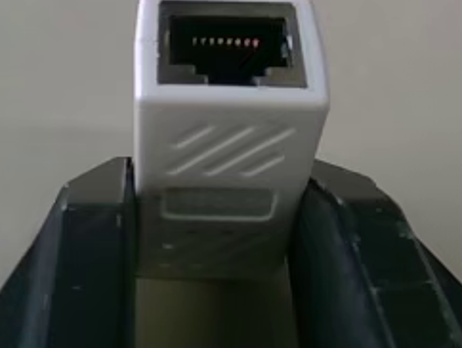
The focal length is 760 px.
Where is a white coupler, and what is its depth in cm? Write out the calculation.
Location: (228, 127)
Edges: (134, 136), (319, 136)
Size in the image = 319 - 134 = 185 px
Actual size ≈ 2.0 cm
Distance from the camera = focal length · actual size / size in the image = 760 · 2.0 / 185 = 8.2 cm
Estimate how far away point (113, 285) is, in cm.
6.8
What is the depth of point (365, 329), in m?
0.066
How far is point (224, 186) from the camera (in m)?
0.087
